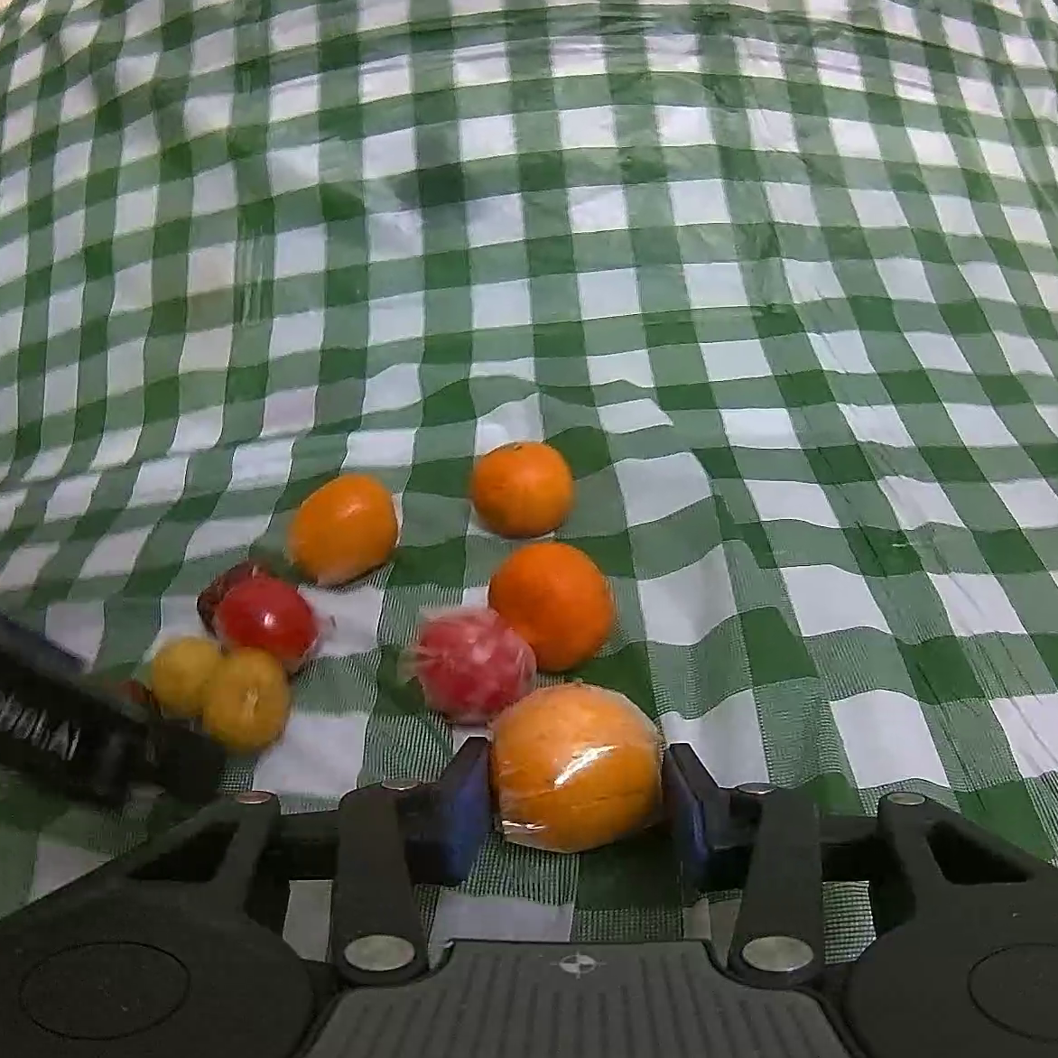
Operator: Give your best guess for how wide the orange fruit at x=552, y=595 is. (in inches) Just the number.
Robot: 1.1
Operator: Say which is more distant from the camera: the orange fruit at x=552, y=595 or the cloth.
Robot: cloth
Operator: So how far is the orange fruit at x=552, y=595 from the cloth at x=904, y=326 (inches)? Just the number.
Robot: 9.9
